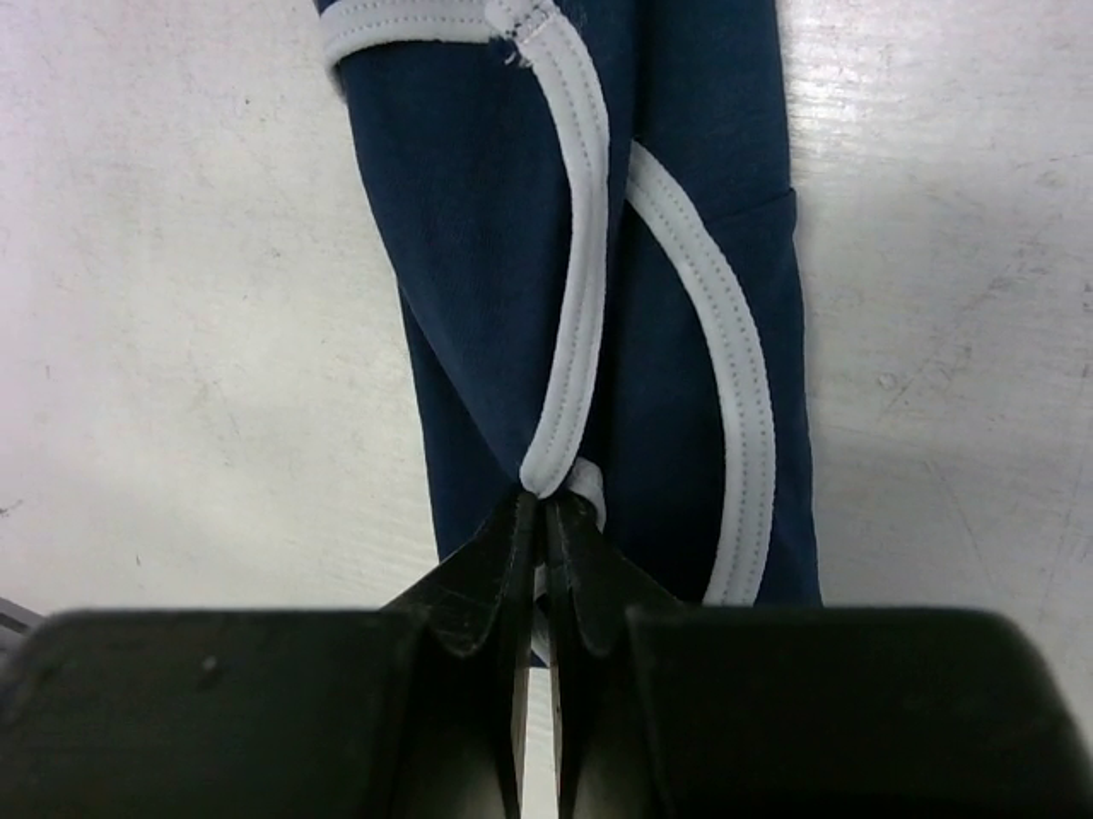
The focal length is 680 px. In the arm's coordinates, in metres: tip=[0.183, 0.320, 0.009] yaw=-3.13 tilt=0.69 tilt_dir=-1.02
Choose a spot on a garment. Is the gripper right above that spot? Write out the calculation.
Garment: at (574, 161)
Where the gripper would land: (539, 482)
Error right in the picture: about 0.013 m
Error up in the picture: about 0.068 m
Picture right, in the arm's axes = (cos(yaw), sin(yaw)) = (cos(-3.13), sin(-3.13)) = (-1.000, -0.012)
Picture up, in the arm's axes = (-sin(yaw), cos(yaw)) = (0.012, -1.000)
Move = error right * picture right + error up * picture up = 0.013 * (-1.000, -0.012) + 0.068 * (0.012, -1.000) = (-0.012, -0.068) m
Goal = tip + move = (0.183, 0.320) + (-0.012, -0.068) = (0.171, 0.252) m
Length of the move = sqrt((-0.012)^2 + (-0.068)^2) = 0.069 m
Lined up (within 0.02 m)? 0.069 >= 0.02, so no
